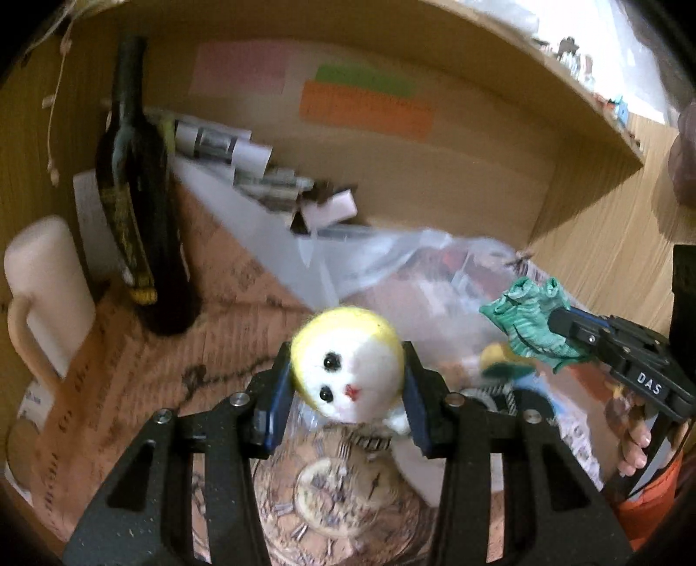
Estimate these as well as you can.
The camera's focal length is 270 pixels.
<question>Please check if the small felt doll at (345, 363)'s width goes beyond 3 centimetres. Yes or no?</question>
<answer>Yes.</answer>
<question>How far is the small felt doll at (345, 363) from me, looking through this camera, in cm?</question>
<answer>8.3 centimetres.</answer>
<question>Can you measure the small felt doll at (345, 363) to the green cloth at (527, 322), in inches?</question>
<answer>6.2 inches.</answer>
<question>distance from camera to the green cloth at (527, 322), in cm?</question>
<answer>16.6 centimetres.</answer>
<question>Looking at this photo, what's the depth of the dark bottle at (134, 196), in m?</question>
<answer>0.155 metres.</answer>
